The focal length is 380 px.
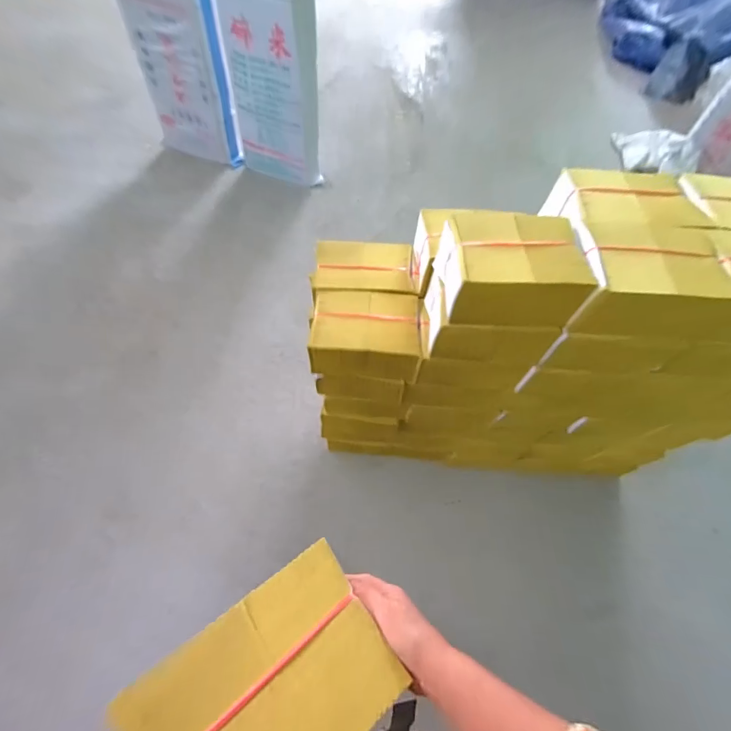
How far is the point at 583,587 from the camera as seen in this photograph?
106.0cm

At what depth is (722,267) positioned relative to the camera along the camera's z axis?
63.4 cm

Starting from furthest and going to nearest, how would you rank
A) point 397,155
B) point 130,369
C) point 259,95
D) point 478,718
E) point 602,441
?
point 397,155 > point 259,95 > point 130,369 > point 602,441 > point 478,718

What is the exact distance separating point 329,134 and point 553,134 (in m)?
1.247

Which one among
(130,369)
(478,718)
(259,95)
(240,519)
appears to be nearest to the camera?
(478,718)

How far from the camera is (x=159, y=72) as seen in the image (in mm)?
1858

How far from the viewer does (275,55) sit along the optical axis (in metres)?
1.636

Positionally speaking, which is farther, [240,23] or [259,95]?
[259,95]

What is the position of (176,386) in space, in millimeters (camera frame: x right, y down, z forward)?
(-743, 83, 1493)

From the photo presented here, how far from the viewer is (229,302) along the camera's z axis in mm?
1699

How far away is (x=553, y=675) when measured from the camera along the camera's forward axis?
3.386 ft

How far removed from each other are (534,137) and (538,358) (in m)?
1.857

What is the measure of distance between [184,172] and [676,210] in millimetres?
2184

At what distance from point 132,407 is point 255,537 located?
0.684 metres

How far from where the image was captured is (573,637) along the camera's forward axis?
1036 millimetres

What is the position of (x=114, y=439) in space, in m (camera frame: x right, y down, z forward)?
(-0.888, 0.262, 1.344)

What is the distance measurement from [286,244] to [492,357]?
4.265 feet

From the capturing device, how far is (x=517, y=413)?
1.087 metres

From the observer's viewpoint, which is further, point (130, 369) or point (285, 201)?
point (285, 201)

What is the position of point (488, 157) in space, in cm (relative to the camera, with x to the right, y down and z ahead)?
(66.4, -112.4, 205.2)

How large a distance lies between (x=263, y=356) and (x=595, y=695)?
57.55 inches

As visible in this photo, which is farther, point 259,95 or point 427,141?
point 427,141

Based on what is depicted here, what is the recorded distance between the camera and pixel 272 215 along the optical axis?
189.7cm
